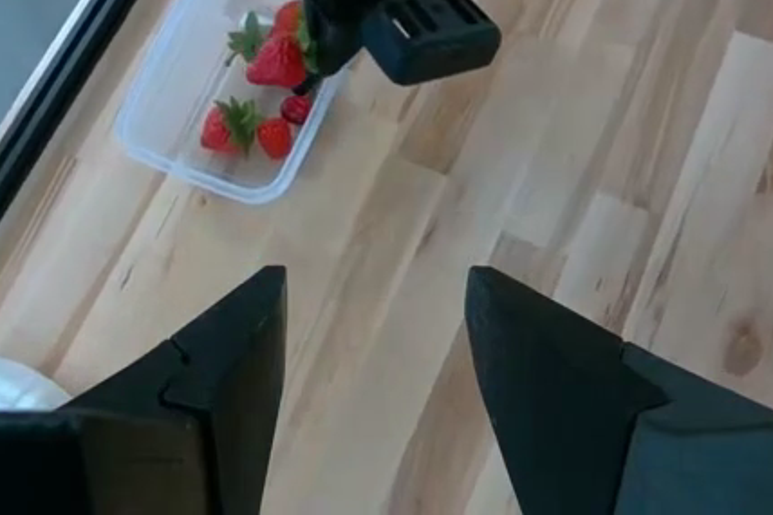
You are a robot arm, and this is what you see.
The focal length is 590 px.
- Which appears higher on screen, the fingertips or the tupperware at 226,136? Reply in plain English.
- In the image, the tupperware at 226,136 appears higher than the fingertips.
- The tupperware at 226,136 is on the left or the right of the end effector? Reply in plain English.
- Horizontally, the tupperware at 226,136 is offset from the gripper to the left.
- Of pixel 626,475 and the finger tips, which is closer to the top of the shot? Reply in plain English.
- The finger tips are closer to the top edge than pixel 626,475.
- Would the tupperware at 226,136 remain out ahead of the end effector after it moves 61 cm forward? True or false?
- false
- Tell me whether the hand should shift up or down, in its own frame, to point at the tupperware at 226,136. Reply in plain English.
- In the gripper's frame, the vertical direction toward the tupperware at 226,136 is down.
